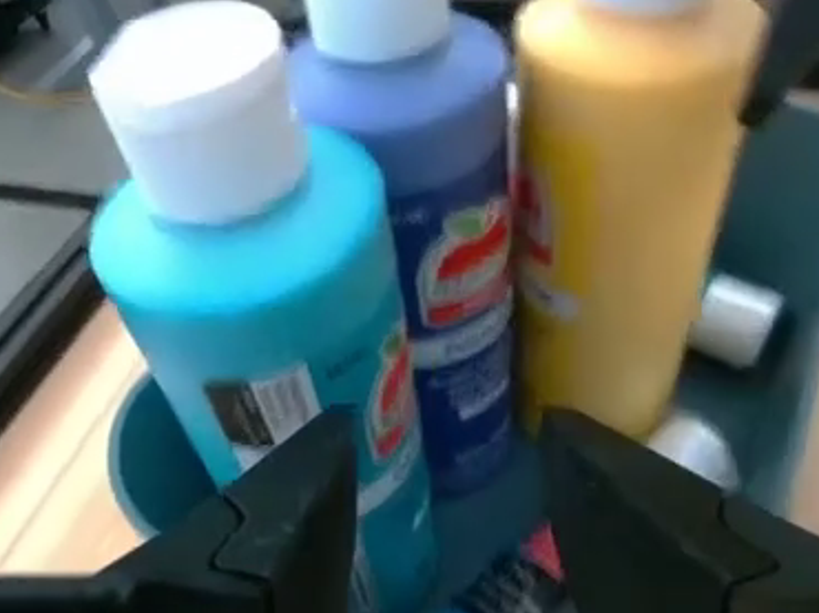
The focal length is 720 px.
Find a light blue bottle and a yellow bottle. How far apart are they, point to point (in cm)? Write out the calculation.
Light blue bottle: at (262, 279), depth ≈ 10.5 cm
Yellow bottle: at (627, 204), depth ≈ 15.5 cm
Difference in the image plane ≈ 7.3 cm
Depth difference = 15.5 - 10.5 = 5.0 cm
Total distance = √(difference in the image plane² + depth difference²) = √(7.3² + 5.0²) = 8.8 cm
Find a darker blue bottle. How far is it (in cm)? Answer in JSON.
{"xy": [439, 226], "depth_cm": 15.1}
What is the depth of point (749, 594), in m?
0.055
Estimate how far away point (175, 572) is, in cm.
6.0
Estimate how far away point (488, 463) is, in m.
0.219
